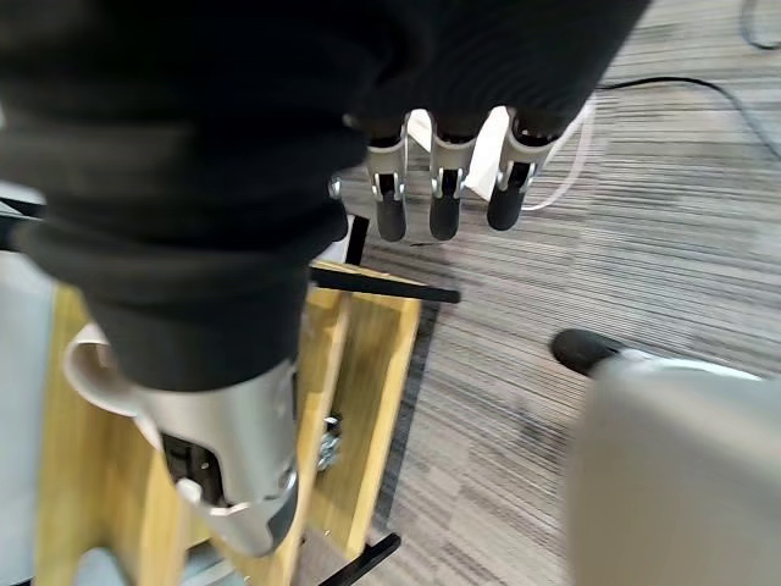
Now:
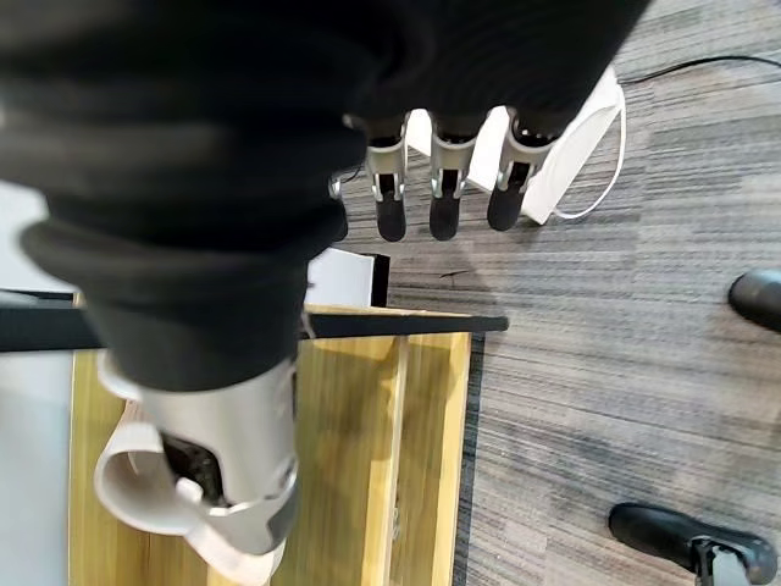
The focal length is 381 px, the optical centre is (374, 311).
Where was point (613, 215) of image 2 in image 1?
[563, 213]
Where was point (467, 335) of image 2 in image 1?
[419, 301]
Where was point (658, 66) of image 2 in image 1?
[627, 77]
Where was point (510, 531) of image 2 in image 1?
[433, 475]
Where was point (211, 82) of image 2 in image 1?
on the gripper
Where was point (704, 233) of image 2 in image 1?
[636, 243]
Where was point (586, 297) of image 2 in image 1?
[528, 284]
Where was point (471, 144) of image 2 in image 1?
on the gripper
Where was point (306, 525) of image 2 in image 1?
hidden
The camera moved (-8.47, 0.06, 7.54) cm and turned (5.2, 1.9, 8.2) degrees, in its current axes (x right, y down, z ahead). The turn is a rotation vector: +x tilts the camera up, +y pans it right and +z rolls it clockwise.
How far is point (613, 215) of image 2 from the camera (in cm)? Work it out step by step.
Match in image 1: (563, 213)
Lens distortion: small
Without the rotation = (563, 213) rotated by (-5.2, -1.9, -8.2) degrees = (531, 226)
Parallax in x = 531 - 613 = -82 px
Pixels from centre = 531 - 374 = 157 px
Depth = (focal length * move right - pixels from centre * move ahead) / parallax = (381 * (-8.47) - 157 * 7.54) / (-82) = (-3227.07 - 1183.78) / (-82) = -4410.85 / (-82) = 53.8 cm
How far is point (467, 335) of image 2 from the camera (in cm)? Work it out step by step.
Match in image 1: (419, 301)
Lens distortion: small
Without the rotation = (419, 301) rotated by (-5.2, -1.9, -8.2) degrees = (407, 330)
Parallax in x = 407 - 467 = -60 px
Pixels from centre = 407 - 374 = 33 px
Depth = (focal length * move right - pixels from centre * move ahead) / parallax = (381 * (-8.47) - 33 * 7.54) / (-60) = (-3227.07 - 248.82) / (-60) = -3475.89 / (-60) = 57.9 cm
